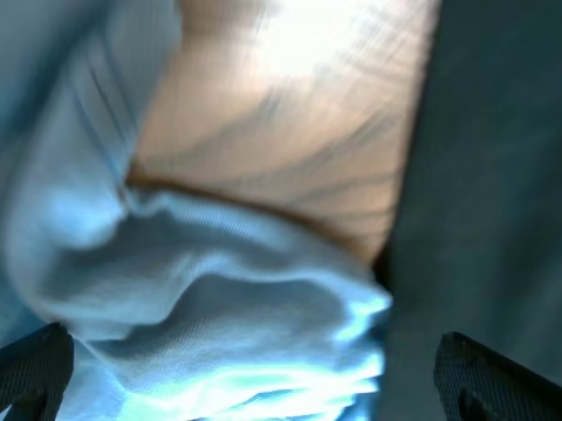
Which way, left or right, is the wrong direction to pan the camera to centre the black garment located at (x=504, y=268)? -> left
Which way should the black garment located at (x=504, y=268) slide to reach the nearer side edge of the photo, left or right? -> right
